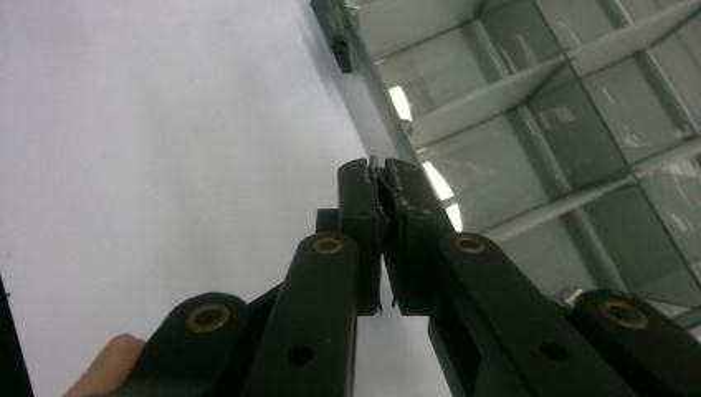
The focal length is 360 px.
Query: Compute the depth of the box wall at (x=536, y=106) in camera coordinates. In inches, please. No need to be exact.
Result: 6
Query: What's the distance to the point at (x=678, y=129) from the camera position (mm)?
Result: 161
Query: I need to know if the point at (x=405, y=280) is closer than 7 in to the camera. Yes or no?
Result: Yes.
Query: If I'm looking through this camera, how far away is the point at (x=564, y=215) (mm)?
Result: 160
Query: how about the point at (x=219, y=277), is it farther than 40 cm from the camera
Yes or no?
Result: No.
